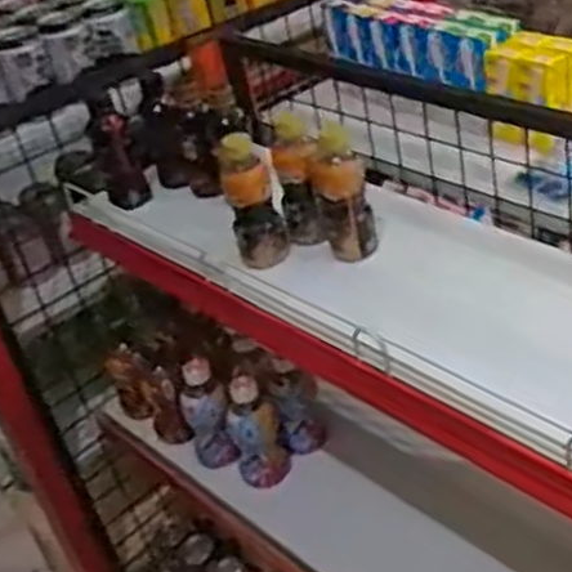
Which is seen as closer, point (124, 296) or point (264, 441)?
point (264, 441)

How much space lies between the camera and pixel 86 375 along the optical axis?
1.421 m

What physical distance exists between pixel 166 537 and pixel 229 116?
69.6 centimetres

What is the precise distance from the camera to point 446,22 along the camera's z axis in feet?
3.760

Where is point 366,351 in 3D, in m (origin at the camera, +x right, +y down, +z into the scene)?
(0.075, 0.059, 0.820)

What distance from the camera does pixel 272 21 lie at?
1.381 meters

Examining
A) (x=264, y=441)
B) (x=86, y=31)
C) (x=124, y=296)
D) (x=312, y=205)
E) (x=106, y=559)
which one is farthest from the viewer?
(x=106, y=559)

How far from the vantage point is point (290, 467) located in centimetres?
115.7

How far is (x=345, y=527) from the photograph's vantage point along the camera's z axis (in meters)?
1.209

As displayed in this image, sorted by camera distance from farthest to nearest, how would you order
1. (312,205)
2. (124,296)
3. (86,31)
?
(124,296), (86,31), (312,205)

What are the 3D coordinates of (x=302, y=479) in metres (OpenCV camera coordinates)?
(0.025, 0.248, 1.175)

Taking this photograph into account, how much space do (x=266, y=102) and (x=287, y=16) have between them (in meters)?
0.196

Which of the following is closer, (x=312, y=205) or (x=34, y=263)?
(x=312, y=205)

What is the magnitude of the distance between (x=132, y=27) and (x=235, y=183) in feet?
1.478

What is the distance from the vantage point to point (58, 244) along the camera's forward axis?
128.4cm

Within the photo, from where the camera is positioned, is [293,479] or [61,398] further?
[61,398]

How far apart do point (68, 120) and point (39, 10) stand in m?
0.167

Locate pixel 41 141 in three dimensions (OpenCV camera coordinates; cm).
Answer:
(-31.3, -19.2, 122.9)

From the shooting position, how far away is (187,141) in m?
1.103

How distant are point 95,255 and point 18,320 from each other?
13.2 centimetres

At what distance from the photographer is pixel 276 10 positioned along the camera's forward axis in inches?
54.92

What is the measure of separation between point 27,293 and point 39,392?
184mm

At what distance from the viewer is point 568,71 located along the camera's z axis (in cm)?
104.6
